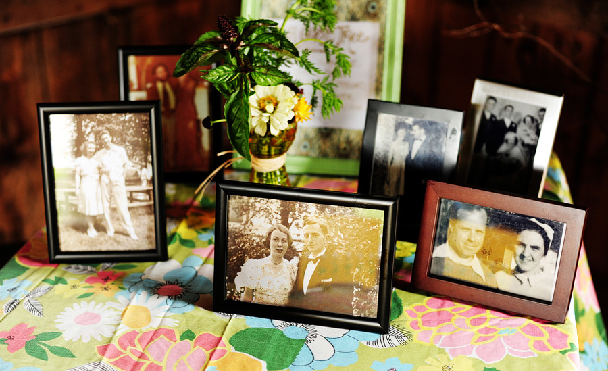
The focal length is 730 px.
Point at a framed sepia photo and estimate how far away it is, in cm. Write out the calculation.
Pixel: (304, 255)
Endpoints: (216, 236), (392, 273)
Apparent size = √((392 − 216)² + (273 − 236)²) = 180 px
Physical size ≈ 20.1 cm
Distance = focal length × physical size ÷ apparent size = 730 × 20.1 ÷ 180 = 81.5 cm
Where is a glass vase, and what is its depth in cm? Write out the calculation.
Pixel: (271, 156)
Endpoints: (262, 182), (289, 123)
Apparent size = √((289 − 262)² + (182 − 123)²) = 65 px
Physical size ≈ 8.3 cm
Distance = focal length × physical size ÷ apparent size = 730 × 8.3 ÷ 65 = 93.2 cm
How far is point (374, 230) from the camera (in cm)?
80.6
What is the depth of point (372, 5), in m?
1.064
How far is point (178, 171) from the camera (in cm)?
109.0
